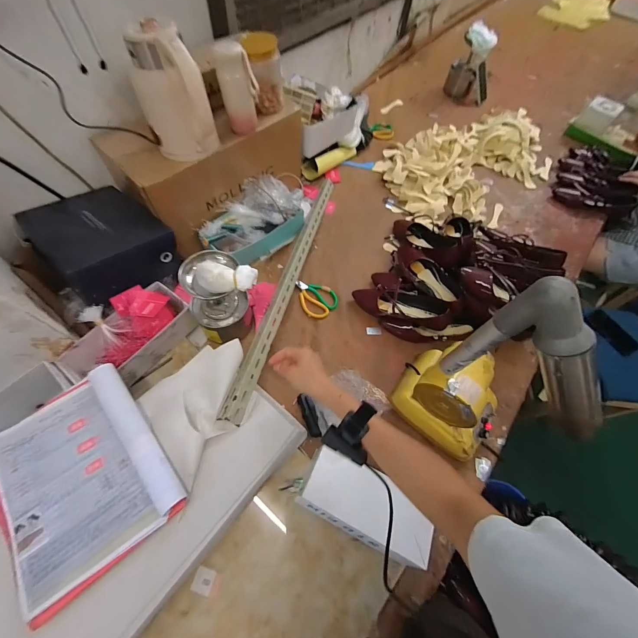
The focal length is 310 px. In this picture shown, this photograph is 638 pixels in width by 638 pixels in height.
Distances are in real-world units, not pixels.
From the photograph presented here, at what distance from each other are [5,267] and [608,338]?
1791 mm

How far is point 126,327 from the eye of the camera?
2.331 ft

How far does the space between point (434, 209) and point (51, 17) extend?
1.081 m

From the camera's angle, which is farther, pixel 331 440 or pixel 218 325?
pixel 218 325

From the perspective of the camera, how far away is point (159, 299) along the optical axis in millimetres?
754

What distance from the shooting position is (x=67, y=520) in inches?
19.55

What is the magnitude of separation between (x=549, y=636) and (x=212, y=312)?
2.299ft

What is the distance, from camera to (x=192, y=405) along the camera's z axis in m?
0.585

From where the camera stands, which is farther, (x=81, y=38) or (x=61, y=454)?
(x=81, y=38)

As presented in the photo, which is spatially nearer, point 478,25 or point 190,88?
point 190,88

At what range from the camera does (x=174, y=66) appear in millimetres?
569

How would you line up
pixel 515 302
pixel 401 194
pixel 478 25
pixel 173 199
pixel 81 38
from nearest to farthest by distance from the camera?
pixel 515 302
pixel 81 38
pixel 173 199
pixel 401 194
pixel 478 25

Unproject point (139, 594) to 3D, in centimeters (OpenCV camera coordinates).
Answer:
(-28.1, 43.0, 47.7)

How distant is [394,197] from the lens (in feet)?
3.645

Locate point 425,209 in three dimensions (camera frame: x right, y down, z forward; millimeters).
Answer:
(371, -385, 1077)

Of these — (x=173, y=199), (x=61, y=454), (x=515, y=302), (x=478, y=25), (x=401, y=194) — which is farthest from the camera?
(x=478, y=25)

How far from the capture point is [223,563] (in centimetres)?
59.0

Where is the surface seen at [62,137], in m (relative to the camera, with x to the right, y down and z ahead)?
(-0.619, -0.439, 0.707)

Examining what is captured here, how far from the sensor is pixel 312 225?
3.141ft

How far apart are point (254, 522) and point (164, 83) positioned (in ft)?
3.014

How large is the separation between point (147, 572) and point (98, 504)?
0.444 ft

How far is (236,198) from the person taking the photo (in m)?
0.885

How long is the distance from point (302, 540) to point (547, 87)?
219.2cm
